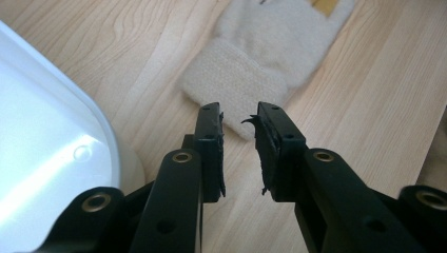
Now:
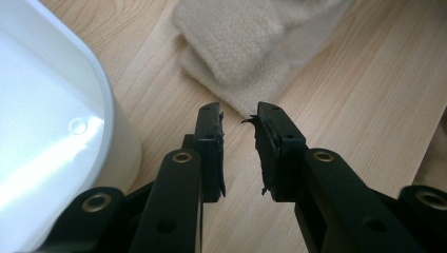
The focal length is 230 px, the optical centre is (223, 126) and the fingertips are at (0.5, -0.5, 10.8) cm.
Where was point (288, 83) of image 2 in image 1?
[285, 102]
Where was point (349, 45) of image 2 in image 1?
[344, 60]
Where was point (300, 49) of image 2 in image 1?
[296, 68]
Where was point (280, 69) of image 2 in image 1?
[278, 91]
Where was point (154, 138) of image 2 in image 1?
[156, 162]
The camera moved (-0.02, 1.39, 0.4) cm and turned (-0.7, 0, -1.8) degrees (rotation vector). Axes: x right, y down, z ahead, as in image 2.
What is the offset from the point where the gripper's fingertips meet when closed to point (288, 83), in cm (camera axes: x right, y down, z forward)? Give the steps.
In image 1: (285, 102)
Lens distortion: small
Without the rotation = (285, 102) rotated by (0.7, 0, 1.8) degrees = (286, 101)
Disparity in y = 101 - 83 = 18 px
Pixels from centre = 101 - 126 = -25 px
Depth = (focal length * move down - pixels from centre * move ahead) / disparity = (230 * 1.39 - (-25) * 0.4) / 18 = (319.7 - (-10)) / 18 = 329.7 / 18 = 18.3 cm
Right of the camera = (x - centre x) * depth / focal length = (288 - 223) * 18.3 / 230 = 5.2 cm
Down from the camera = (y - centre y) * depth / focal length = (83 - 126) * 18.3 / 230 = -3.4 cm
Offset = (right, down, depth) - fingertips = (5.2, -3.4, 18.3) - (0.5, -0.5, 10.8) = (4.7, -2.9, 7.5) cm
Would the fingertips close on that exact spot? no
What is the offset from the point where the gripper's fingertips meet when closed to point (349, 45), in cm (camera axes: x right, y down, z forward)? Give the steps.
In image 1: (344, 60)
Lens distortion: small
Without the rotation = (344, 60) rotated by (0.7, 0, 1.8) degrees = (346, 61)
Disparity in y = 61 - 45 = 16 px
Pixels from centre = 61 - 126 = -65 px
Depth = (focal length * move down - pixels from centre * move ahead) / disparity = (230 * 1.39 - (-65) * 0.4) / 16 = (319.7 - (-26)) / 16 = 345.7 / 16 = 21.6 cm
Right of the camera: about 12.0 cm
Down from the camera: about -7.7 cm
Offset = (right, down, depth) - fingertips = (12.0, -7.7, 21.6) - (0.5, -0.5, 10.8) = (11.5, -7.2, 10.8) cm
Would the fingertips close on that exact spot? no
